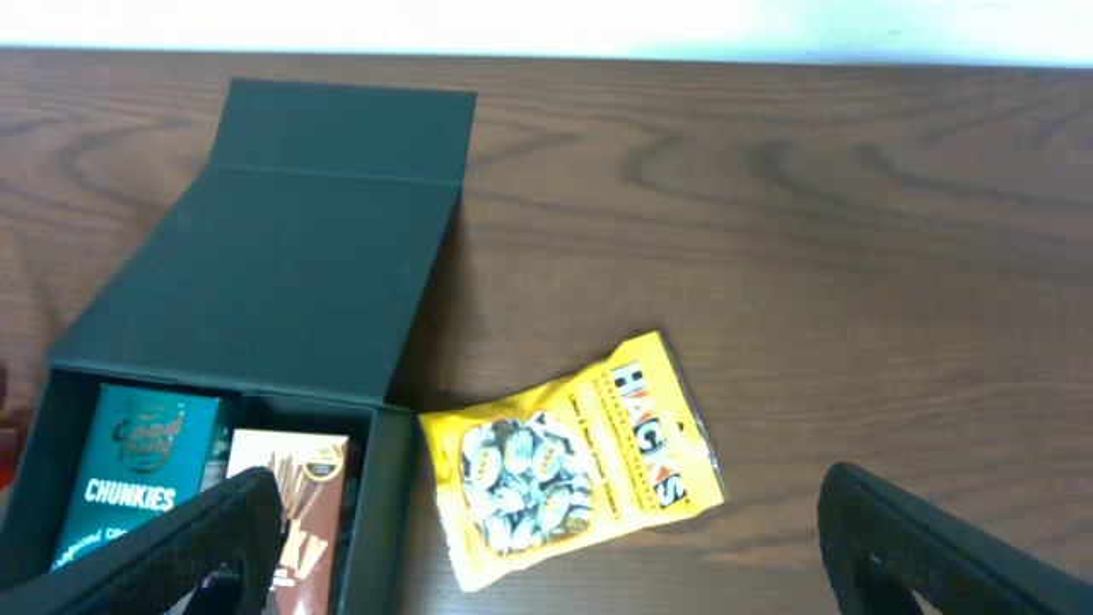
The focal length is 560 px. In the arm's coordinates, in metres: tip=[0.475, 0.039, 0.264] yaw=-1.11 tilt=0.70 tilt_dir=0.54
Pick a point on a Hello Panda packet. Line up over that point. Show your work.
Hello Panda packet: pixel (574, 462)
Where the gripper would land: (570, 473)
Gap right in the image ≈ 0.003 m
Gap up in the image ≈ 0.008 m
Image right, in the arm's axes = (cos(yaw), sin(yaw)) = (cos(-1.11), sin(-1.11)) = (0.445, -0.896)
Image up, in the arm's axes = (-sin(yaw), cos(yaw)) = (0.896, 0.445)
Move = gap right × image right + gap up × image up = 0.003 × (0.445, -0.896) + 0.008 × (0.896, 0.445) = (0.009, 0.001) m
Goal = tip + move = (0.475, 0.039) + (0.009, 0.001) = (0.484, 0.040) m
Distance to move = √(0.009² + 0.001²) = 0.009 m
Lined up already (within 0.02 m)? 0.009 < 0.02, so yes
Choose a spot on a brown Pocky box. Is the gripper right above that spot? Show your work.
Brown Pocky box: pixel (301, 458)
Where the gripper would land: (570, 473)
Gap right in the image ≈ -0.165 m
Gap up in the image ≈ 0.007 m
Image right, in the arm's axes = (cos(yaw), sin(yaw)) = (cos(-1.11), sin(-1.11)) = (0.445, -0.896)
Image up, in the arm's axes = (-sin(yaw), cos(yaw)) = (0.896, 0.445)
Move = gap right × image right + gap up × image up = -0.165 × (0.445, -0.896) + 0.007 × (0.896, 0.445) = (-0.067, 0.151) m
Goal = tip + move = (0.475, 0.039) + (-0.067, 0.151) = (0.408, 0.190) m
Distance to move = √((-0.067)² + 0.151²) = 0.165 m
Lined up (within 0.02 m)? 0.165 ≥ 0.02, so no
